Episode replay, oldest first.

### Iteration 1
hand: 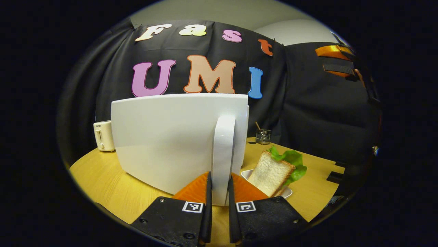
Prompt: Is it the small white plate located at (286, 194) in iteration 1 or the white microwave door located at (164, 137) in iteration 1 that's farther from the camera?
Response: small white plate


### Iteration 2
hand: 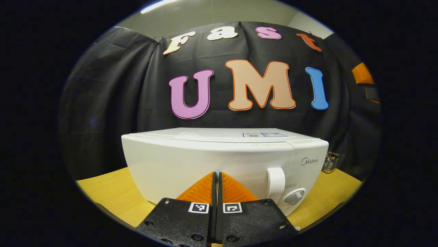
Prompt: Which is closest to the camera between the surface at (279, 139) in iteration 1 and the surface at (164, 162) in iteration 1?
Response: surface at (164, 162) in iteration 1

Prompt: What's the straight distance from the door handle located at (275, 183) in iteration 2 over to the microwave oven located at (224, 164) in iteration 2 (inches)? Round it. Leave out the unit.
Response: 3

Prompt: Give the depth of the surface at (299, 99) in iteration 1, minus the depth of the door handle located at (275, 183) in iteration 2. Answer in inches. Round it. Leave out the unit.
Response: 27

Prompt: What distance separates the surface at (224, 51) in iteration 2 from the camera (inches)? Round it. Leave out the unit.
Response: 19

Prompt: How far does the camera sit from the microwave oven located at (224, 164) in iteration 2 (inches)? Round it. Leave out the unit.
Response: 5

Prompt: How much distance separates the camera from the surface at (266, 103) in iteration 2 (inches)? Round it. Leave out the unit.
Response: 17

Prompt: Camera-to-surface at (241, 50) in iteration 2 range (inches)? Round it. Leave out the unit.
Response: 18

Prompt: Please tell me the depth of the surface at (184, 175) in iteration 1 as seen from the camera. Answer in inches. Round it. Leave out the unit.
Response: 6

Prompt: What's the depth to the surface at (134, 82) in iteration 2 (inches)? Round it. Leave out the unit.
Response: 23

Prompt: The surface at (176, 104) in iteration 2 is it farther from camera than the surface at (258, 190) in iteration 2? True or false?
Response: True

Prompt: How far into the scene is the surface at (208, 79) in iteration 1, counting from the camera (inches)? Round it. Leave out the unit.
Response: 24

